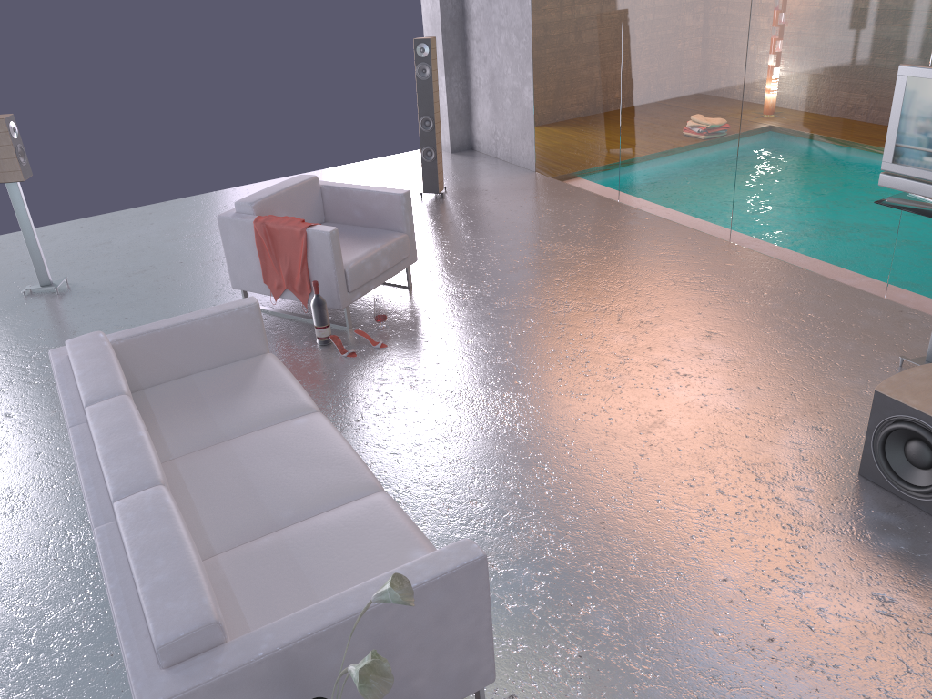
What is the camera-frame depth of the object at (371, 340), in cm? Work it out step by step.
Edges: (354, 329), (386, 347)
Actual size parallel to the image plane ≈ 23.6 cm
Apparent size = √((386 − 354)² + (347 − 329)²) = 37 px
Focal length ≈ 810 px
Depth = focal length × actual size ÷ apparent size = 810 × 23.6 ÷ 37 = 516.6 cm
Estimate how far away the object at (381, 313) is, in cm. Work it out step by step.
Edges: (375, 295), (383, 327)
Actual size parallel to the image plane ≈ 22.1 cm
Apparent size = √((383 − 375)² + (327 − 295)²) = 33 px
Depth = focal length × actual size ÷ apparent size = 810 × 22.1 ÷ 33 = 542.5 cm
